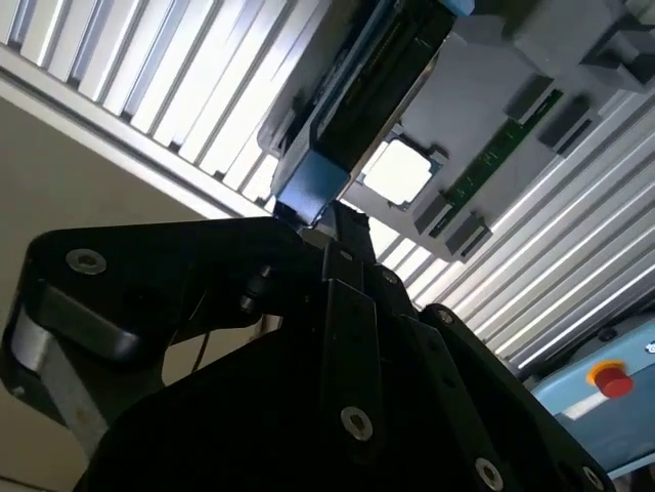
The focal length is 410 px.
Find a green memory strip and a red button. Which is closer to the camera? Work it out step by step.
Green memory strip: pixel (513, 132), depth ~ 30.2 cm
Red button: pixel (612, 381), depth ~ 37.6 cm
Depths: 30.2 < 37.6
Closer: green memory strip
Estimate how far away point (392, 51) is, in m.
0.147
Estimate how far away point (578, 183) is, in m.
0.335
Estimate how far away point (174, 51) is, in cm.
29.2
